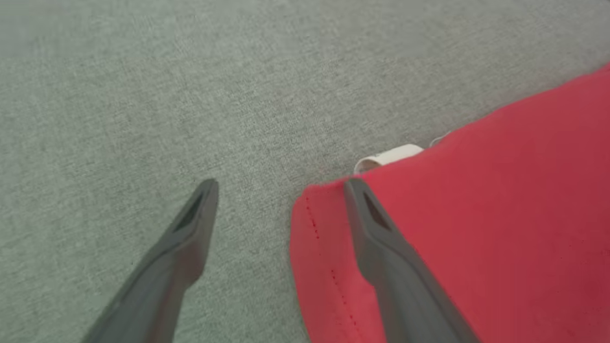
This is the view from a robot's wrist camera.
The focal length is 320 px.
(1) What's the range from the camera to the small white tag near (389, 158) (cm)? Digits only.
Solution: 14.2
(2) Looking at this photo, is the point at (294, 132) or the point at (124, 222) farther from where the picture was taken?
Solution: point at (294, 132)
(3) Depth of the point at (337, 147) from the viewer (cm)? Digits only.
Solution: 14.1
